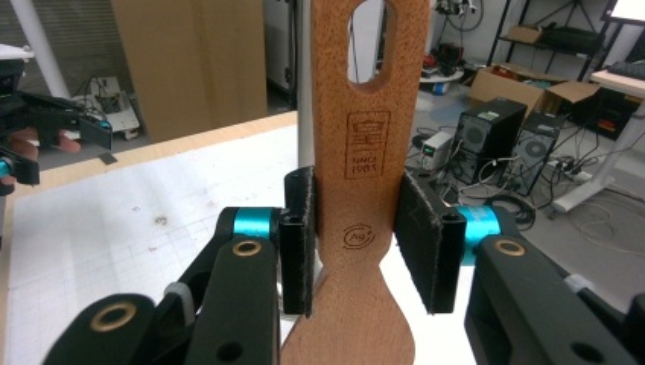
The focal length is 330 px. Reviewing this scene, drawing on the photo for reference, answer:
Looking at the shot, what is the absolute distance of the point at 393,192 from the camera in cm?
9.1

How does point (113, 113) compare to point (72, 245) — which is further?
point (113, 113)

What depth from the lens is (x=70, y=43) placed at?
6.923ft

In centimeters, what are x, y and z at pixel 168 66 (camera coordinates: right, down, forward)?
(-83.2, -62.6, 177.6)

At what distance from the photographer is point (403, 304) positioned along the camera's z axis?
37.2 cm

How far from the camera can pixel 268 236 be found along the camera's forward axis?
0.077m

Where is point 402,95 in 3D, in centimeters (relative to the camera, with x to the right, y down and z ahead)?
(1.9, -2.1, 8.0)

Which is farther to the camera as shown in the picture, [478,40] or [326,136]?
[478,40]

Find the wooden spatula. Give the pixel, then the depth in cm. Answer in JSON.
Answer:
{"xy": [365, 152], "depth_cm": 8.5}

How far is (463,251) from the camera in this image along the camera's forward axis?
7.4 cm

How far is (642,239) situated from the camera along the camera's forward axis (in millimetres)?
1423

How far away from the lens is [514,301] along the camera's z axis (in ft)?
0.172

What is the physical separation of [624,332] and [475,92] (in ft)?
9.259

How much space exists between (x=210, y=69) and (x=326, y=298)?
201.9cm

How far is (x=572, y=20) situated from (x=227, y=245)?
11.443 ft

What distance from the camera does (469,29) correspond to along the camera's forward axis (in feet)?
10.349

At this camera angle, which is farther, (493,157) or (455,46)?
(455,46)

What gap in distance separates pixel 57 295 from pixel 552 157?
7.339 feet
